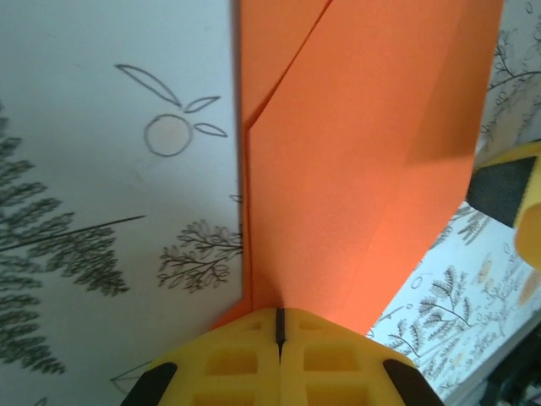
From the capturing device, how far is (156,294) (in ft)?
0.232

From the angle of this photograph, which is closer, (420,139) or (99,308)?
(99,308)

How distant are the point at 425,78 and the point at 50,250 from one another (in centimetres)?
10.1

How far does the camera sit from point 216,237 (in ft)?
0.243

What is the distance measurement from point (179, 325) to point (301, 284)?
3.5 centimetres

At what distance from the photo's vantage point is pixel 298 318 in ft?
0.273

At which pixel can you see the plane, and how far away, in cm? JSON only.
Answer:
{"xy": [373, 168], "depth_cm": 9.4}

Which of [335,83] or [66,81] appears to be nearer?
[66,81]

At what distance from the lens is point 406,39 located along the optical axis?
8.4cm

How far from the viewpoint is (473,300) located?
0.187m

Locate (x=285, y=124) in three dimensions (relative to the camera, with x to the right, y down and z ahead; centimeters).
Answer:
(0.3, -1.7, 7.3)

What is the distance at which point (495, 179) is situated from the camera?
0.414 ft

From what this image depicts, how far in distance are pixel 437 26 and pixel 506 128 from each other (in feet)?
0.237

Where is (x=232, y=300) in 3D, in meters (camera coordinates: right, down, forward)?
(-0.010, 0.025, 0.083)

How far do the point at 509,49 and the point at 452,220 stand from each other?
66 mm

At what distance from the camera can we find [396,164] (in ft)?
0.326

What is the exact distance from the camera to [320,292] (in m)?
0.099

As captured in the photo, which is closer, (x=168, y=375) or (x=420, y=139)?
(x=168, y=375)
